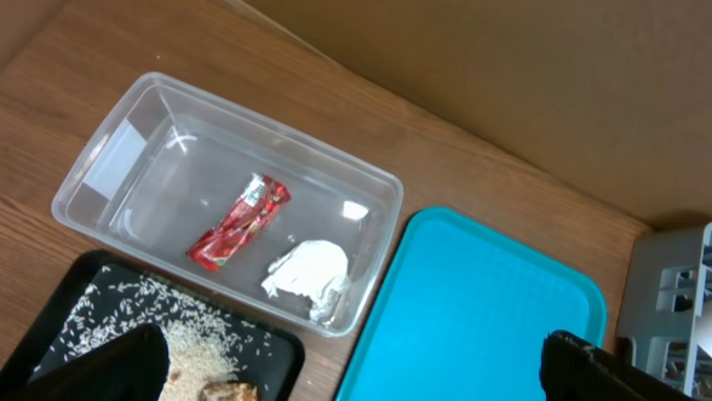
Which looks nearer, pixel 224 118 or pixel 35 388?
pixel 35 388

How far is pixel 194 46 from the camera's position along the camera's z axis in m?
0.565

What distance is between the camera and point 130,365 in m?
0.079

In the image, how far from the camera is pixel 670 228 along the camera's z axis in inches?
23.42

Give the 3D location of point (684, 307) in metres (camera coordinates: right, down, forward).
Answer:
(0.411, 0.133, 0.484)

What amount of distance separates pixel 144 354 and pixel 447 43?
0.480 m

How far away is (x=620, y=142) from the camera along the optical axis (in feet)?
1.608

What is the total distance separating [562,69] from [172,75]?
49.7cm

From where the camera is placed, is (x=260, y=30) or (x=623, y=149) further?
(x=260, y=30)

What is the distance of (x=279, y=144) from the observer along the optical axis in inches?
19.08

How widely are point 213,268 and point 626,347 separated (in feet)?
1.817

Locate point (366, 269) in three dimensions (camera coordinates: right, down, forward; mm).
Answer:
(11, 77, 438)

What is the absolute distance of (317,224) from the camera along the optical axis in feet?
1.687

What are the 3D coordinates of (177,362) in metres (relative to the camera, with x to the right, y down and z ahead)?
(-0.201, 0.182, 0.436)

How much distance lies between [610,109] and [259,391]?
1.704 ft

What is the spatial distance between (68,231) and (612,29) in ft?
2.050

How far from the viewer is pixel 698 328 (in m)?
0.457

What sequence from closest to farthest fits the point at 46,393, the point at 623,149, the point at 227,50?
the point at 46,393
the point at 623,149
the point at 227,50

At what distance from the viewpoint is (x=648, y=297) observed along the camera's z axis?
0.531 meters

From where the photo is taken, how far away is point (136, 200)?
48.3 cm

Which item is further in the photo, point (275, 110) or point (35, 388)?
point (275, 110)

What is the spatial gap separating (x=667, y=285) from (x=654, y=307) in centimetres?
3.4

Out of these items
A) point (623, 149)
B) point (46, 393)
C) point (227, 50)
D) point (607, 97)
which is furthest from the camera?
point (227, 50)
